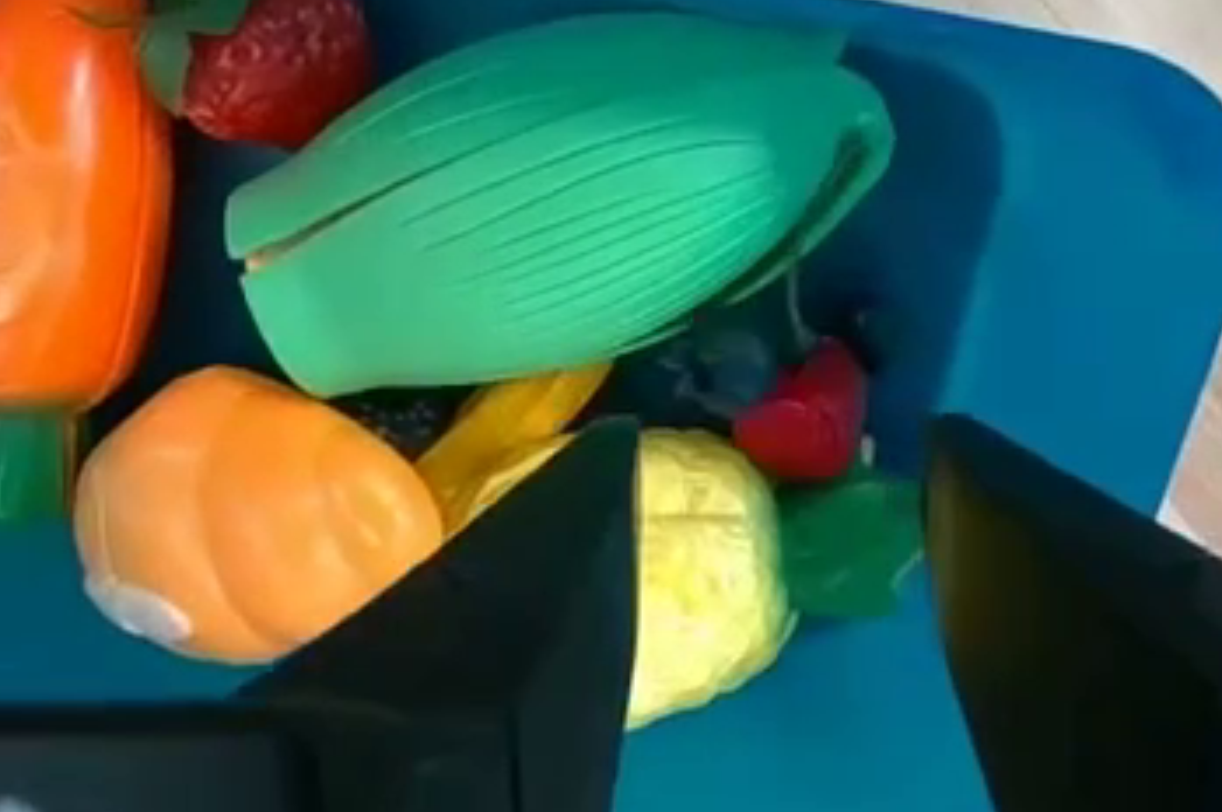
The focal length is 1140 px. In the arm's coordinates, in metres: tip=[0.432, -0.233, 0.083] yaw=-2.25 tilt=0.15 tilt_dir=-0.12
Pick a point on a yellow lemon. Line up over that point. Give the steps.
Yellow lemon: at (702, 582)
Where the gripper would land: (795, 290)
Offset right in the image: about -0.012 m
Offset up in the image: about -0.037 m
Image right, in the arm's axes = (cos(yaw), sin(yaw)) = (cos(-2.25), sin(-2.25)) = (-0.628, -0.778)
Image up, in the arm's axes = (-sin(yaw), cos(yaw)) = (0.778, -0.628)
Move = offset right * image right + offset up * image up = -0.012 * (-0.628, -0.778) + (-0.037) * (0.778, -0.628) = (-0.021, 0.033) m
Goal = tip + move = (0.432, -0.233) + (-0.021, 0.033) = (0.411, -0.200) m
Distance to move = sqrt((-0.021)^2 + 0.033^2) = 0.039 m
Lined up to begin with (within 0.02 m)? 0.039 >= 0.02, so no
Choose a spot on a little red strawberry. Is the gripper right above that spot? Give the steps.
Little red strawberry: at (274, 50)
Where the gripper would land: (795, 290)
Offset right in the image: about -0.073 m
Offset up in the image: about 0.036 m
Image right, in the arm's axes = (cos(yaw), sin(yaw)) = (cos(-2.25), sin(-2.25)) = (-0.628, -0.778)
Image up, in the arm's axes = (-sin(yaw), cos(yaw)) = (0.778, -0.628)
Move = offset right * image right + offset up * image up = -0.073 * (-0.628, -0.778) + 0.036 * (0.778, -0.628) = (0.074, 0.034) m
Goal = tip + move = (0.432, -0.233) + (0.074, 0.034) = (0.506, -0.199) m
Distance to move = sqrt(0.074^2 + 0.034^2) = 0.081 m
Lined up (within 0.02 m)? 0.081 >= 0.02, so no
